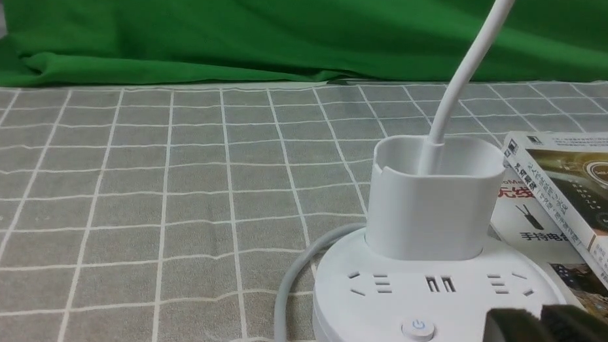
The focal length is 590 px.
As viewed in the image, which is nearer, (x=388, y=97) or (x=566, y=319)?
(x=566, y=319)

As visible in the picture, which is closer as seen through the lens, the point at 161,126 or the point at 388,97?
the point at 161,126

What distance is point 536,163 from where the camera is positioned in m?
0.414

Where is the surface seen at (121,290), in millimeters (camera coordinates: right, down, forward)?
(-105, 69, 340)

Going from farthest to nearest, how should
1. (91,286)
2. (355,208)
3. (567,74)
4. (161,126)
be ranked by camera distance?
(567,74) → (161,126) → (355,208) → (91,286)

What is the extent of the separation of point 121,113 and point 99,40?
10.7cm

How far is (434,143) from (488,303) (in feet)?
0.294

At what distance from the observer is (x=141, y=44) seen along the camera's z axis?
2.010 feet

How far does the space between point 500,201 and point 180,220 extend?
0.229 m

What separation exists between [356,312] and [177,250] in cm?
13.5

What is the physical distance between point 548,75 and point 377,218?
418 millimetres

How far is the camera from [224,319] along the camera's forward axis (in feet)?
1.051

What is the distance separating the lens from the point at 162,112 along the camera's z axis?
54.4 cm

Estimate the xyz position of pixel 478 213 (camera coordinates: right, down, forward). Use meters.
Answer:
(0.094, 0.023, 0.317)

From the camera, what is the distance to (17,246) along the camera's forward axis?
0.370m

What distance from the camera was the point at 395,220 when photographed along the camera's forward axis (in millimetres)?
316

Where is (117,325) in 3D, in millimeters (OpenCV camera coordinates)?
(-100, 83, 315)

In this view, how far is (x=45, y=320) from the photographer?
317 mm

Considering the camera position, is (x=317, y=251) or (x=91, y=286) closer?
(x=91, y=286)

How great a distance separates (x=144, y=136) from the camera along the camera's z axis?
503 mm

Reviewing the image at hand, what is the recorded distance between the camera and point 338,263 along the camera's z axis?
12.80 inches

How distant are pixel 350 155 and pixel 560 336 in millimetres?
393

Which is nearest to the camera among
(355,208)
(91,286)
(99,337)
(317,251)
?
(99,337)
